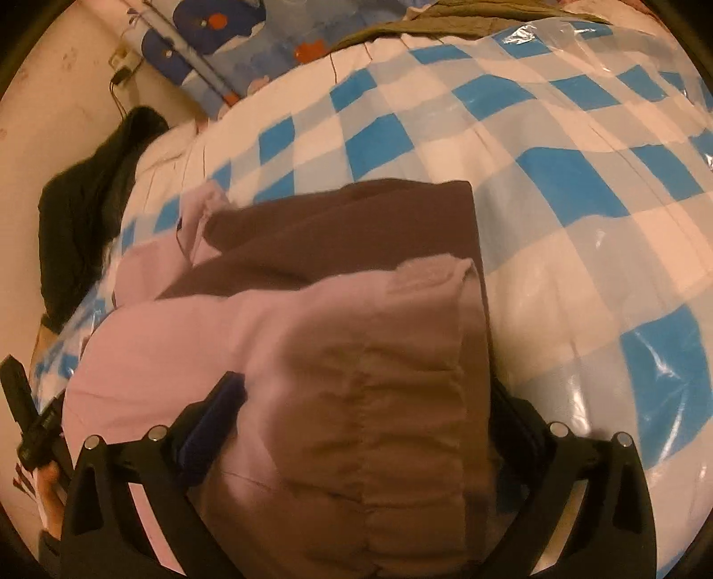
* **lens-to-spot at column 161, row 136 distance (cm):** 44
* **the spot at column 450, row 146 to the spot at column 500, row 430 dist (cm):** 17
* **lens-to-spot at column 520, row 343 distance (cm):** 9
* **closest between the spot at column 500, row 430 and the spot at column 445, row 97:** spot at column 500, row 430
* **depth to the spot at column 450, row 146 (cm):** 16
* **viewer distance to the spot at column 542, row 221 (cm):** 10
